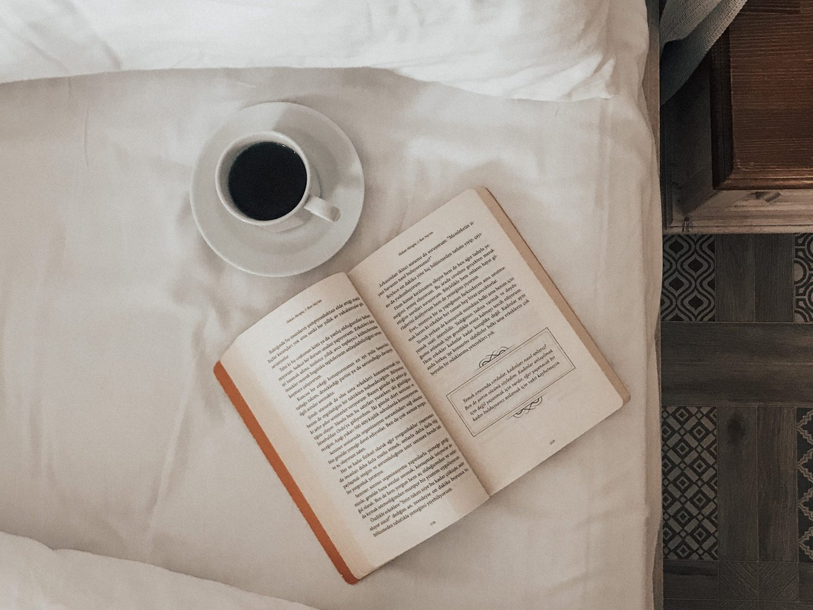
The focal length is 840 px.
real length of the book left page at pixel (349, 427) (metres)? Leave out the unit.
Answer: 0.208
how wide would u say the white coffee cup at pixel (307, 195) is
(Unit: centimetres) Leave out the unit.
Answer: 6.9
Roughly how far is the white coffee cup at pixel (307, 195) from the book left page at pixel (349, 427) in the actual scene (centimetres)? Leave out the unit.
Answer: 17.9
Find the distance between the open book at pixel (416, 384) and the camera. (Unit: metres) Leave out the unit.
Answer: 0.649
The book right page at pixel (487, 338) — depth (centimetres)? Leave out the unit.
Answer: 64.9
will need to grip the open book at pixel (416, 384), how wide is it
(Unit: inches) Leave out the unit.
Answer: 10.0
